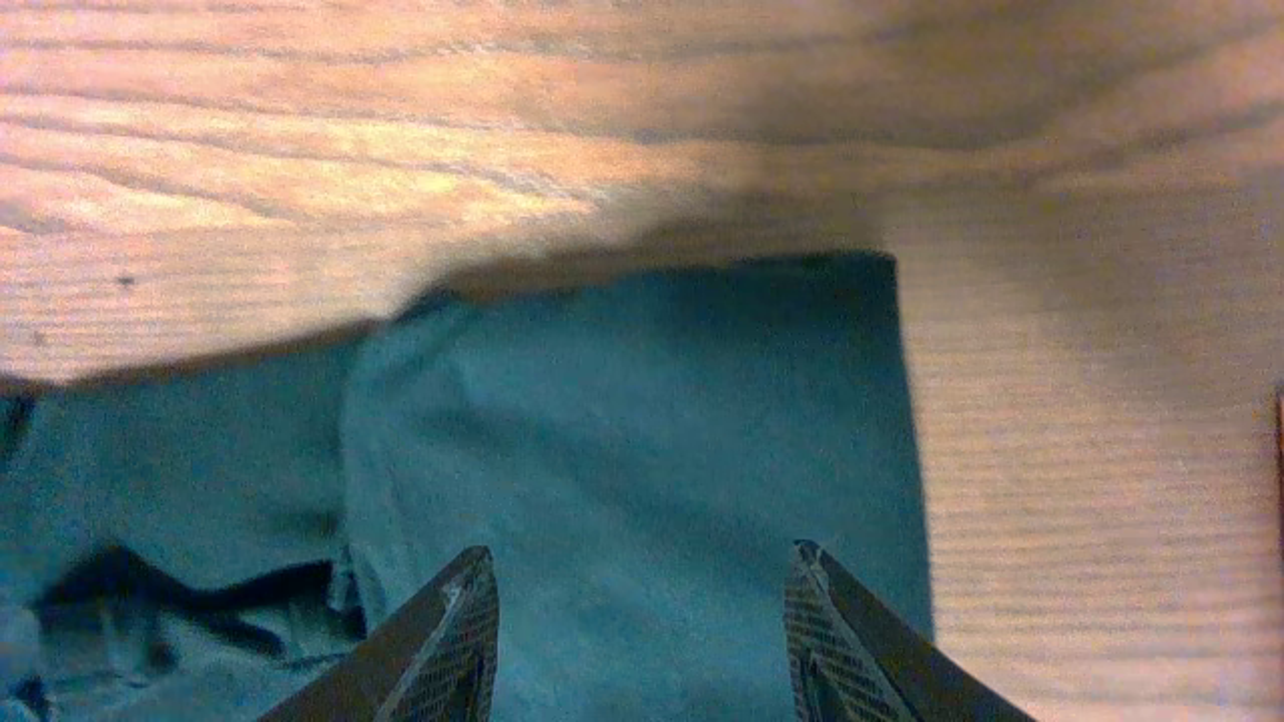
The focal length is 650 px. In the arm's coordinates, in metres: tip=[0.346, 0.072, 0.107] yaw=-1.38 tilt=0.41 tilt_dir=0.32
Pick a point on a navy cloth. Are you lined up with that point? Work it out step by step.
Navy cloth: at (630, 430)
Spot straight below the gripper: (657, 459)
Error right in the picture ≈ -0.009 m
Error up in the picture ≈ 0.010 m
Picture right, in the arm's axes = (cos(yaw), sin(yaw)) = (cos(-1.38), sin(-1.38)) = (0.190, -0.982)
Picture up, in the arm's axes = (-sin(yaw), cos(yaw)) = (0.982, 0.190)
Move = error right × picture right + error up × picture up = -0.009 × (0.190, -0.982) + 0.010 × (0.982, 0.190) = (0.008, 0.011) m
Goal = tip + move = (0.346, 0.072) + (0.008, 0.011) = (0.354, 0.083) m
Length of the move = √(0.008² + 0.011²) = 0.014 m
Lined up (within 0.02 m)? 0.014 < 0.02, so yes
